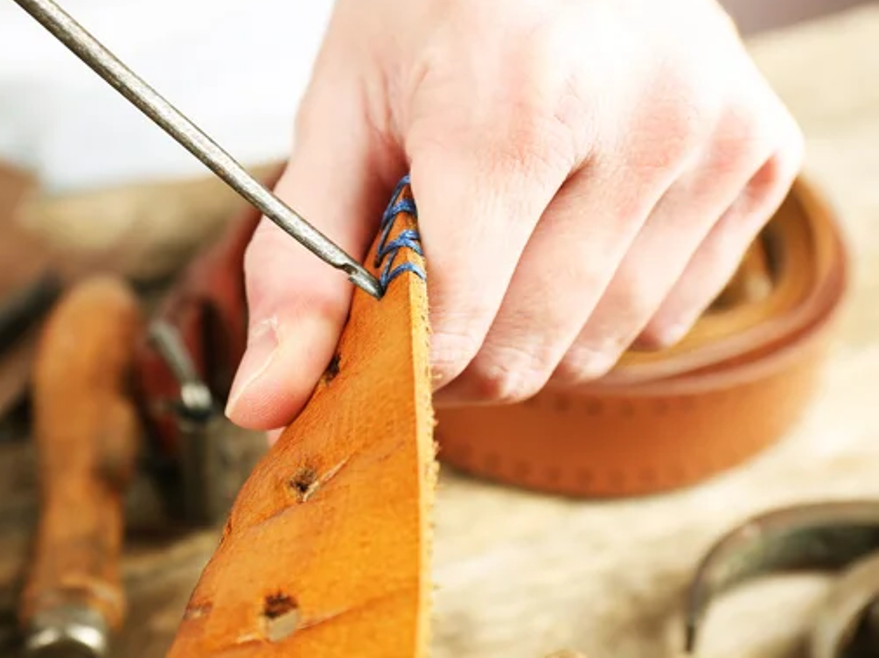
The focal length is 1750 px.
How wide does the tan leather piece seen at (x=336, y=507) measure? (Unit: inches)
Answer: 1.3 in
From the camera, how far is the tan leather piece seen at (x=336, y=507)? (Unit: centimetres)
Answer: 29.8 cm
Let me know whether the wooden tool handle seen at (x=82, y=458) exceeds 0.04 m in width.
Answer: no
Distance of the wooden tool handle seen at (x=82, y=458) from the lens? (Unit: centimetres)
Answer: 46.3 cm
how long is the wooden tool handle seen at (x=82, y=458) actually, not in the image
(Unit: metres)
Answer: 0.097 m
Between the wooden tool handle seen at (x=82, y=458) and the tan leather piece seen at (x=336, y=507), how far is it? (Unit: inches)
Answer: 7.0 in
